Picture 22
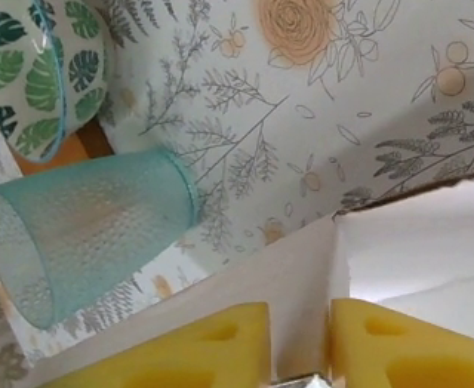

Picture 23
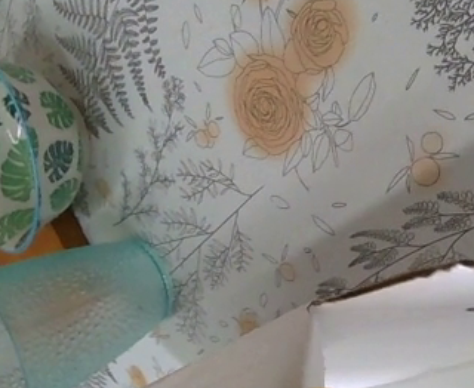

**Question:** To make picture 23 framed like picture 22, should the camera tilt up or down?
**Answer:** Down

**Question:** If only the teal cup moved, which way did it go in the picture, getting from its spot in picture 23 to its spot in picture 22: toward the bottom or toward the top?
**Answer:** Toward the top

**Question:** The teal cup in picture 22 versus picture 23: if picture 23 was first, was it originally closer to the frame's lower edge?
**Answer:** Yes

